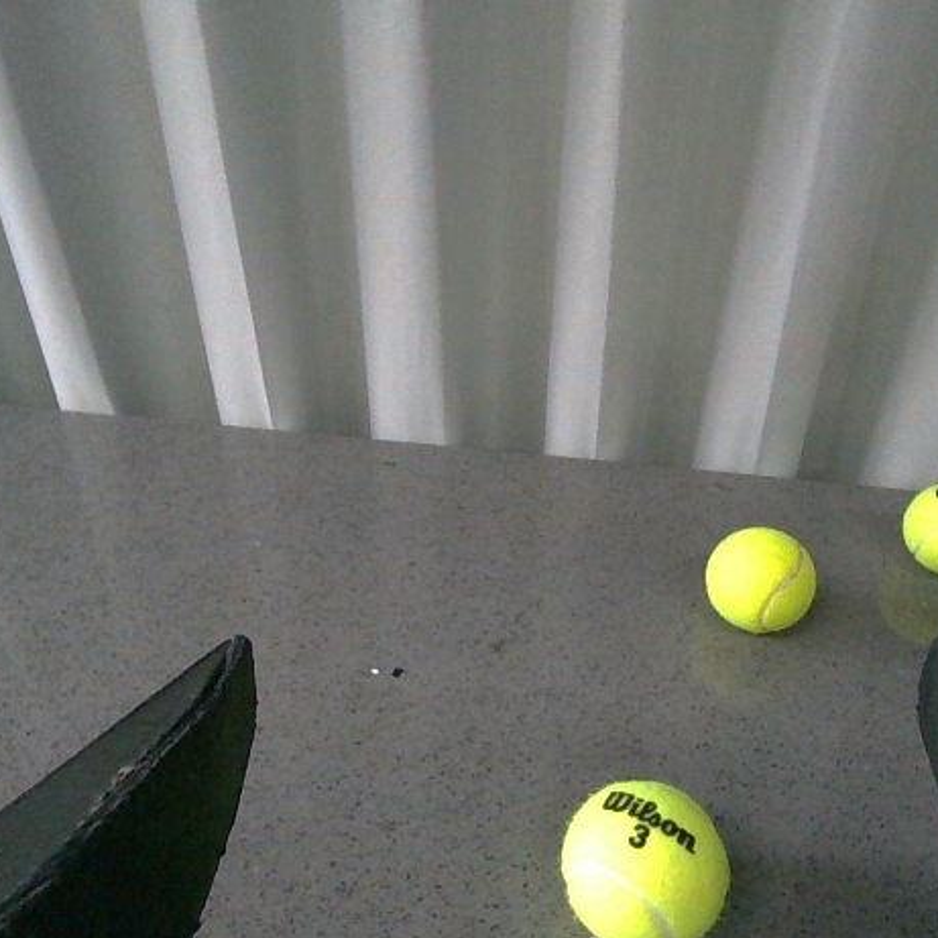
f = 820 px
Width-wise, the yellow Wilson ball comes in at 6.8 centimetres.
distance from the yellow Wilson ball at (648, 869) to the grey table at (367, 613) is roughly 27.2 centimetres
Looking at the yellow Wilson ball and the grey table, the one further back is the grey table.
